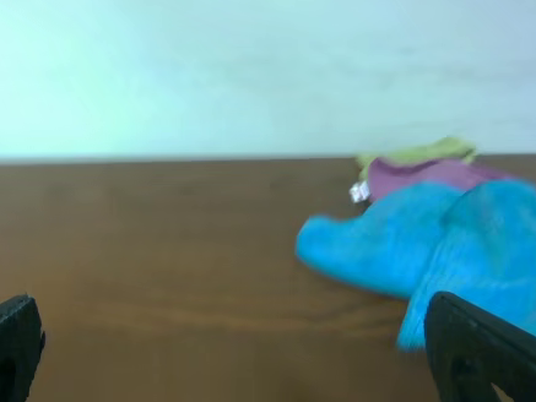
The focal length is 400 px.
The lateral correction needed for the blue cloth at (x=471, y=243) is to the right.
The axial distance from the jaws to the blue cloth at (x=471, y=243) is 227 millimeters.
